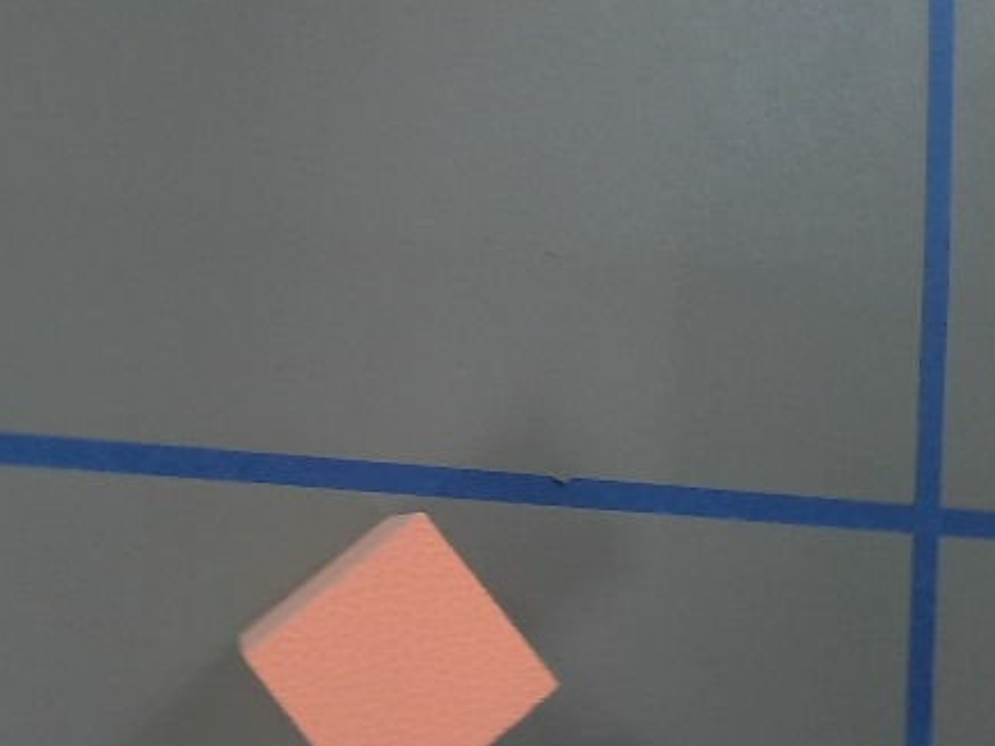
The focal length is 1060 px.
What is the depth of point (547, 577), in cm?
35.1
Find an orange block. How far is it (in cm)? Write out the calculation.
Location: (401, 669)
Endpoints: (308, 738), (487, 596)
Span in the image = √((487 − 308)² + (738 − 596)²) = 228 px
Actual span ≈ 5.9 cm
Distance from the camera = focal length × actual span ÷ span in the image = 1060 × 5.9 ÷ 228 = 27.4 cm
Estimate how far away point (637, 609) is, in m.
0.355
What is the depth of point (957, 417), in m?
0.378
